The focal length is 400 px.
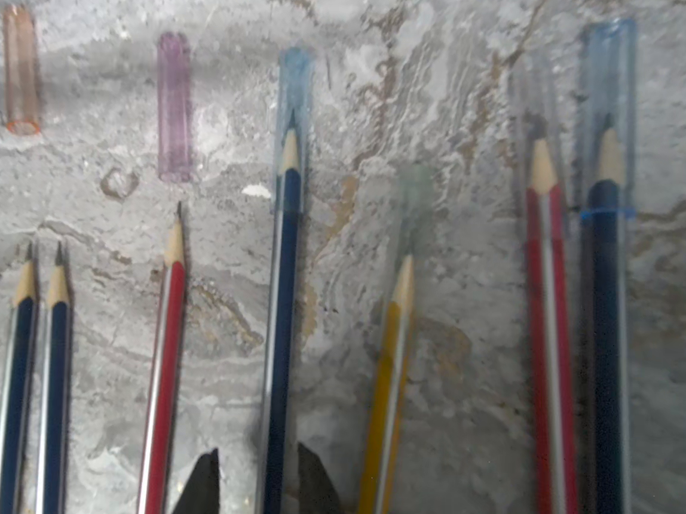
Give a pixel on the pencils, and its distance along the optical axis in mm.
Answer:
[52,426], 111 mm

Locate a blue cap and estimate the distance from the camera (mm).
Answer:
(294, 86), 125 mm

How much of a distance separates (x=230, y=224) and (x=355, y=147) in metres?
0.043

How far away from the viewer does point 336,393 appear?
0.112 m

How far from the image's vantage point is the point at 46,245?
0.400 feet

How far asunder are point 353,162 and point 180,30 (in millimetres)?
77

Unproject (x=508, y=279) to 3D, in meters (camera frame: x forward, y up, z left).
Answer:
(0.114, -0.005, -0.041)

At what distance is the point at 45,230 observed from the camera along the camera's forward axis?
0.123 meters

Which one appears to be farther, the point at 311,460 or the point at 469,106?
the point at 469,106

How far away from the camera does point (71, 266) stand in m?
0.121

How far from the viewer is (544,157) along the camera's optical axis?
118 millimetres

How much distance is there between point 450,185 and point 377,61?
4.2cm

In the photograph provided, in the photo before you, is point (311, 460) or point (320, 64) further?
point (320, 64)

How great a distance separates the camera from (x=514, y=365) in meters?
0.111

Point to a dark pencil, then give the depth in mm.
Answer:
[282, 304], 111 mm

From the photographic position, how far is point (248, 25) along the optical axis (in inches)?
5.10

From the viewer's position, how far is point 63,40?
0.134 meters

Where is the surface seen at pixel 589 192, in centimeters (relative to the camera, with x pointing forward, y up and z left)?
(11.6, 1.5, -6.0)

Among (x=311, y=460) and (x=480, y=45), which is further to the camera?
(x=480, y=45)

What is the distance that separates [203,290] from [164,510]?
6.0 cm
